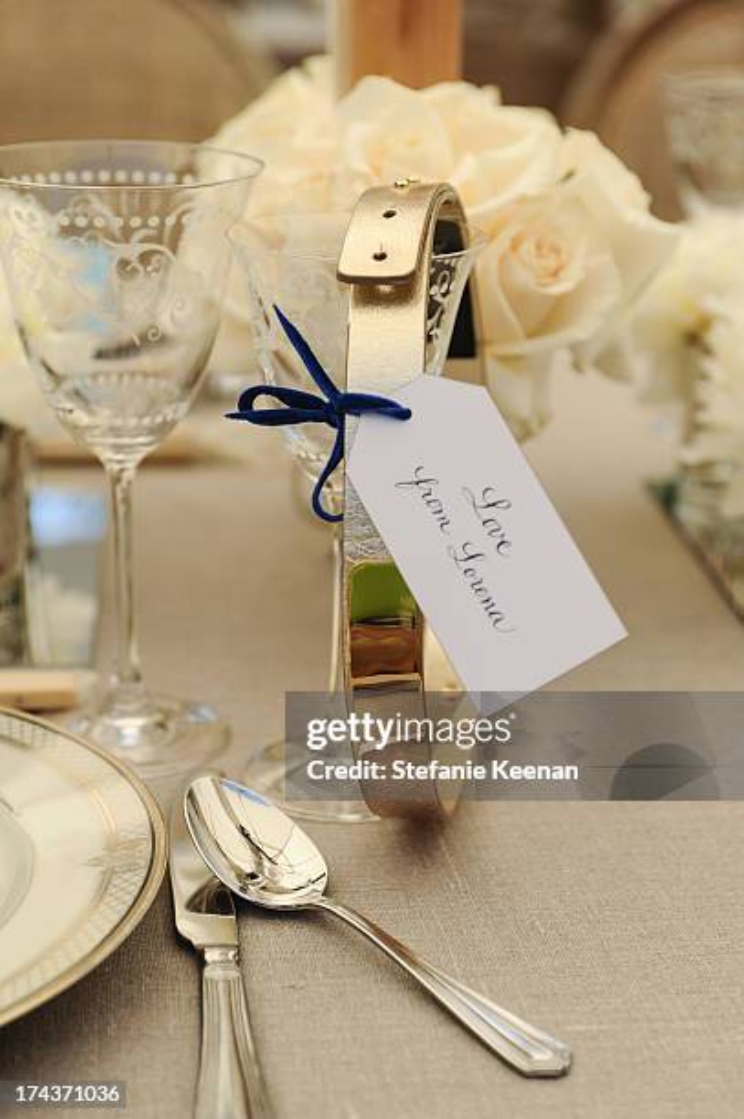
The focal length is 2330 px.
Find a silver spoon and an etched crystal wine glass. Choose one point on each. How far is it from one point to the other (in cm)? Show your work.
Silver spoon: pixel (302, 884), depth ≈ 71.8 cm
Etched crystal wine glass: pixel (324, 320), depth ≈ 75.6 cm
Difference across the image ≈ 17.7 cm
Depth difference = 75.6 - 71.8 = 3.8 cm
Straight-line distance = sqrt(difference across the image^2 + depth difference^2) = sqrt(17.7^2 + 3.8^2) = 18.1 cm
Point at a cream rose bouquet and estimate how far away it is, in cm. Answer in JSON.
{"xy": [503, 194], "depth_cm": 87.7}
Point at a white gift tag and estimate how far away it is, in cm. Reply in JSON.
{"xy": [479, 542], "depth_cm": 71.4}
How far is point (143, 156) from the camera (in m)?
0.865
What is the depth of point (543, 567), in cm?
71.9
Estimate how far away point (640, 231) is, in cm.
91.4
